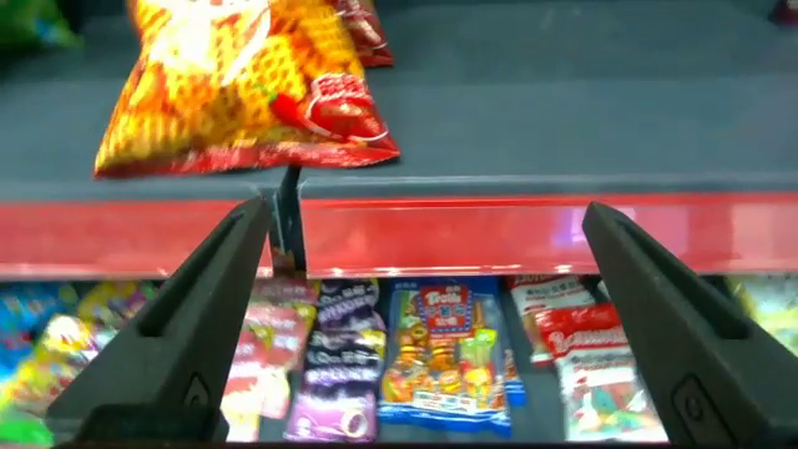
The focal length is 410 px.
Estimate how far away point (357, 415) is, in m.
0.44
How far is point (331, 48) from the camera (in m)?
0.19
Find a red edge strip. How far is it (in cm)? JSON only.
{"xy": [453, 235], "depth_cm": 18.4}
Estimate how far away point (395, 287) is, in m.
0.52
